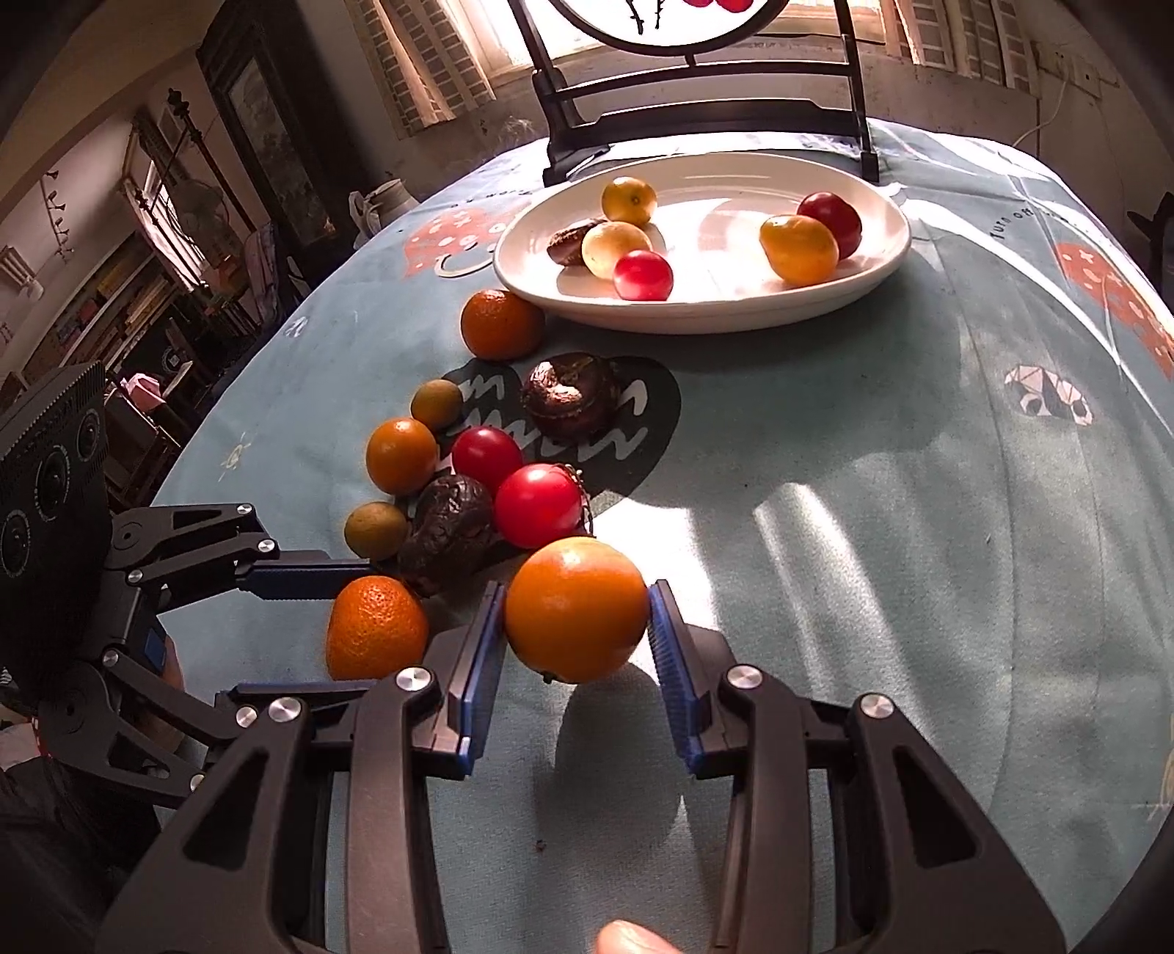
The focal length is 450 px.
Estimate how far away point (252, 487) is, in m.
0.268
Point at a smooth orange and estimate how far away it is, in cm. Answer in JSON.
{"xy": [577, 601], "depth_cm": 10.3}
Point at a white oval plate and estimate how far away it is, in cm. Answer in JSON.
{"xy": [715, 200], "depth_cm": 28.7}
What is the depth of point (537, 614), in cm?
10.4
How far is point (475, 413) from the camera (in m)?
0.228
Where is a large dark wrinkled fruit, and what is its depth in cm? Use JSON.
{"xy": [450, 534], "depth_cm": 14.6}
